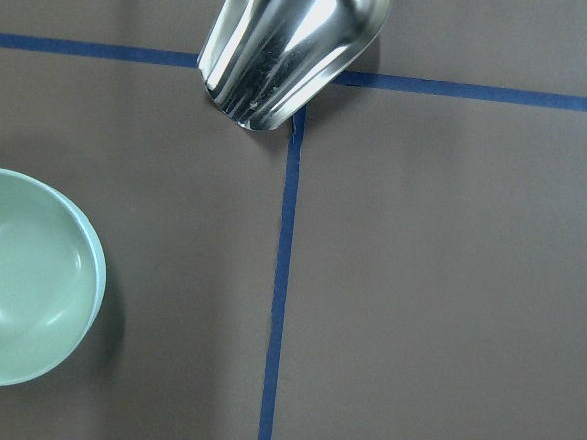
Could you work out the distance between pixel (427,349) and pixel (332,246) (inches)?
4.2 inches.

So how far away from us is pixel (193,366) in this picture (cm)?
35.2 centimeters.

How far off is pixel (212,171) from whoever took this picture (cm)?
34.1 centimeters.

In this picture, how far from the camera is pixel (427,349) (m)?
0.349 meters.

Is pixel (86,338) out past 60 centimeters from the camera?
No.

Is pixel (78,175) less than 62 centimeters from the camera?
Yes.

